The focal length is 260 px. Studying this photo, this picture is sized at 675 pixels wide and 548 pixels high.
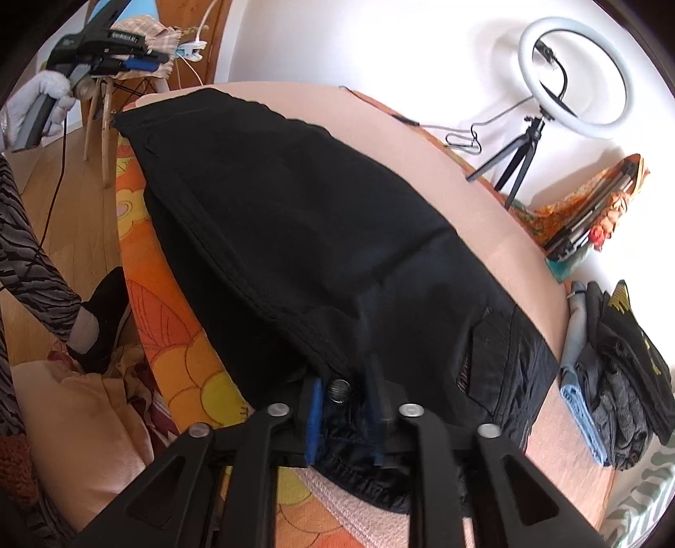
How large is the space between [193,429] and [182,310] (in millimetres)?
96

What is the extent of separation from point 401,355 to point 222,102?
420 millimetres

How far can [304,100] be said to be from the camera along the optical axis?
400 mm

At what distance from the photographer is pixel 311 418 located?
0.238 feet

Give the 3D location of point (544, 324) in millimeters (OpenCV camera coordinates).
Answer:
(273, 43, 266)

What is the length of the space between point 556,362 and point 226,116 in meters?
0.50

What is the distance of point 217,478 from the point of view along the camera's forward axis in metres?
0.05

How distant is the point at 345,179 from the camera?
24.0cm

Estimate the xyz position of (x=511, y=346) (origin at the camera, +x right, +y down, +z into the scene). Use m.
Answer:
(0.142, 0.045, 0.179)

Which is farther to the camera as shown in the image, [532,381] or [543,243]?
[543,243]

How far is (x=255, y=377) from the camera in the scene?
12.6 cm

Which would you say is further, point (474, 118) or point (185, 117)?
point (474, 118)

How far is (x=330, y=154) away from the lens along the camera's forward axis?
26.0cm

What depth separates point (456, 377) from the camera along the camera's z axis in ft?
0.49

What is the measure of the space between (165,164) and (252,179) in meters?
0.09

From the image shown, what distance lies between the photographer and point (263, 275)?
0.16 metres

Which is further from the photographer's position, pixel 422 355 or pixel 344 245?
pixel 344 245

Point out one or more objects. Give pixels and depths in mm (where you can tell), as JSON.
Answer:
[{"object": "silver button", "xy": [339, 390], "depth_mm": 102}, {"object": "ring light", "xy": [574, 76]}]
